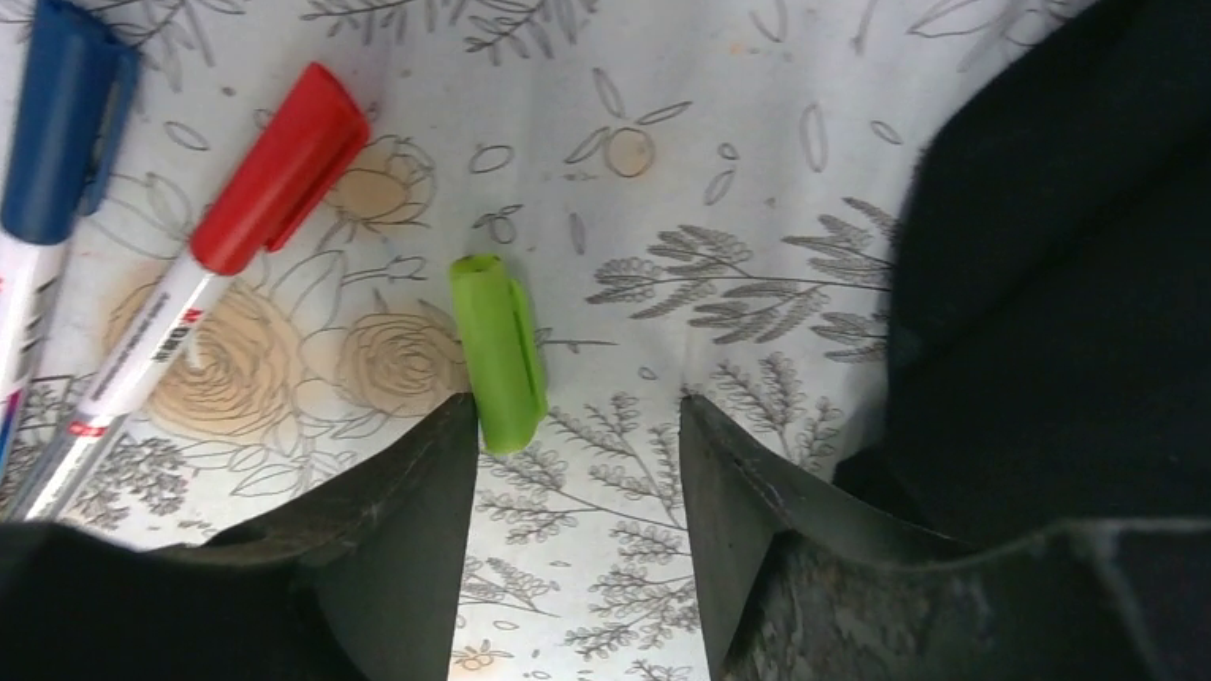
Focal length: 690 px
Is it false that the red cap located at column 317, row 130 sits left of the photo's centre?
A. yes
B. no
B
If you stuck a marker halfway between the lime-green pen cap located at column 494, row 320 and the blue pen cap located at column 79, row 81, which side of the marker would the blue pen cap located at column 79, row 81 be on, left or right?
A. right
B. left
B
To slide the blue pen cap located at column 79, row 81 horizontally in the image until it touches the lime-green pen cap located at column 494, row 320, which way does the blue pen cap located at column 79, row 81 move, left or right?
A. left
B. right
B
